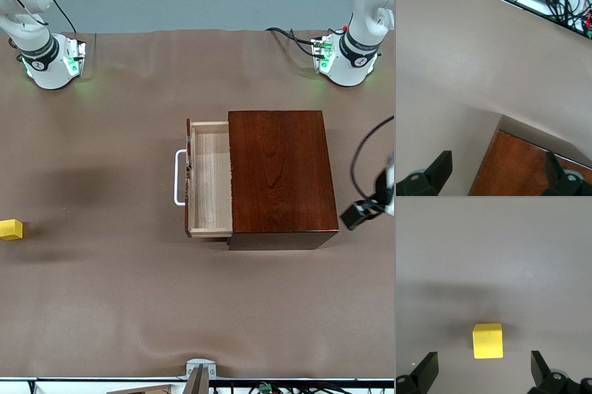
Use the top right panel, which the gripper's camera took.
Question: What's the left/right, up/down, in/out move that gets the jaws onto the reddish-brown box @ [519, 171]?
(A) left by 0.03 m, down by 0.11 m, forward by 0.17 m (B) left by 0.03 m, up by 0.11 m, forward by 0.17 m (C) right by 0.03 m, up by 0.11 m, forward by 0.17 m (D) right by 0.03 m, down by 0.11 m, forward by 0.17 m
Answer: (D) right by 0.03 m, down by 0.11 m, forward by 0.17 m

